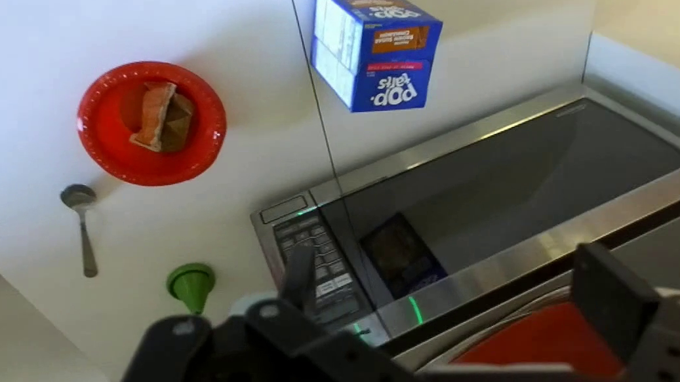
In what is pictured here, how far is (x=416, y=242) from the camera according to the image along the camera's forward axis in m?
0.581

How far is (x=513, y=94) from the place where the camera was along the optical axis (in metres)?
0.755

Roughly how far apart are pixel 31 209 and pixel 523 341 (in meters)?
0.599

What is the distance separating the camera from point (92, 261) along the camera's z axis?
0.654 metres

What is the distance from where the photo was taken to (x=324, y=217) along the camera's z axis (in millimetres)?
635

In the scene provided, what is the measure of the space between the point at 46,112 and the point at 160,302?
0.331 metres

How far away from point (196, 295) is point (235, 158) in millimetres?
214

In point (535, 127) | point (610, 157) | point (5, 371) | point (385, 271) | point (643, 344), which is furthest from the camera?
point (5, 371)

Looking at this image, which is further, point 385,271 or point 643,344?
point 385,271

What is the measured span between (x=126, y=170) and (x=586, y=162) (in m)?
0.574

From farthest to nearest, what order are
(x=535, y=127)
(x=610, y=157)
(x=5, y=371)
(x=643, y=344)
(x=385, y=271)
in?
(x=5, y=371)
(x=535, y=127)
(x=610, y=157)
(x=385, y=271)
(x=643, y=344)

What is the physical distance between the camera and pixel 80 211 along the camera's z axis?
60.4 cm

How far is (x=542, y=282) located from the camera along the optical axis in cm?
52.6

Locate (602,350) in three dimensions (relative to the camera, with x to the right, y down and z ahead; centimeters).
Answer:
(30.6, 18.6, 54.8)

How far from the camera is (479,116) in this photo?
0.756 metres

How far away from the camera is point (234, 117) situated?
0.610 metres

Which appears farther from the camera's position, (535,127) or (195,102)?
(535,127)

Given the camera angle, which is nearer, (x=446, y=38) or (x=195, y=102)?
(x=195, y=102)

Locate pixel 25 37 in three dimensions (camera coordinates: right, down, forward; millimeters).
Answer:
(-307, -151, 486)

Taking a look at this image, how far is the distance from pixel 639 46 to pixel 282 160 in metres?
0.534

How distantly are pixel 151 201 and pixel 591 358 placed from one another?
1.886 ft

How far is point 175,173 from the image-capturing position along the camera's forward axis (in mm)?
574

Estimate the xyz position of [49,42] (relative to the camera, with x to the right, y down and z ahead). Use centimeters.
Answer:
(-29.0, -14.9, 49.4)
